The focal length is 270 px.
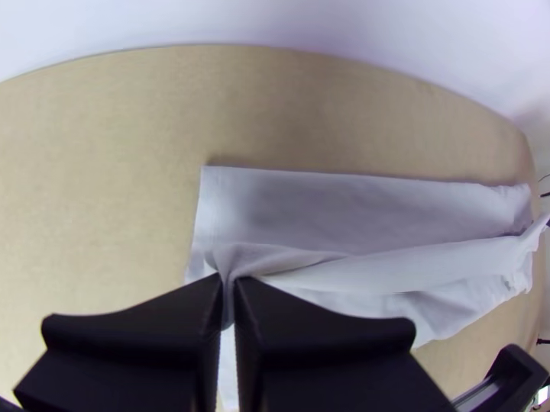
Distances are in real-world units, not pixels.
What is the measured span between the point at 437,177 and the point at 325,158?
170mm

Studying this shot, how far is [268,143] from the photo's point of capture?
0.742ft

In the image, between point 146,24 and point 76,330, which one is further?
point 146,24

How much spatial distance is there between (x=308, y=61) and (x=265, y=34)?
56 millimetres

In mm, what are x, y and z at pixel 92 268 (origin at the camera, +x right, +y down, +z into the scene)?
(-140, 49, 165)

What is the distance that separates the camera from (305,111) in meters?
0.244

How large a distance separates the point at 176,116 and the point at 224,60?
0.080 metres

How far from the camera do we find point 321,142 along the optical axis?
0.797 ft

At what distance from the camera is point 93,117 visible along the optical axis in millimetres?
183

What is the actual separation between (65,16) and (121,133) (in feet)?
0.446

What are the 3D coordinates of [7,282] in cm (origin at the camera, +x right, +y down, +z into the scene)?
(-23.1, 7.0, 13.3)

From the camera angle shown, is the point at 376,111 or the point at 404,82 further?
the point at 404,82

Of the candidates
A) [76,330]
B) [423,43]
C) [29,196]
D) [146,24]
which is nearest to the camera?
[76,330]

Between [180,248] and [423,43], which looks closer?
[180,248]

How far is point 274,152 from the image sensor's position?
22.6 cm

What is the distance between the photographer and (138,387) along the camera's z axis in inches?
1.29

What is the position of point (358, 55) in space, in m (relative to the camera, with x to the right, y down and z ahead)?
(0.116, -0.192, 0.290)

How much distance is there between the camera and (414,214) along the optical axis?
0.854 feet

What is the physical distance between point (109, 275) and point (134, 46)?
0.738 ft

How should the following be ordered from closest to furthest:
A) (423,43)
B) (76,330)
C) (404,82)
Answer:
(76,330), (423,43), (404,82)

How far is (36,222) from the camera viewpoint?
0.153 m

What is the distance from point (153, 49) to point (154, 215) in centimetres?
16.9

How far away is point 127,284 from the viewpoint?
172 millimetres
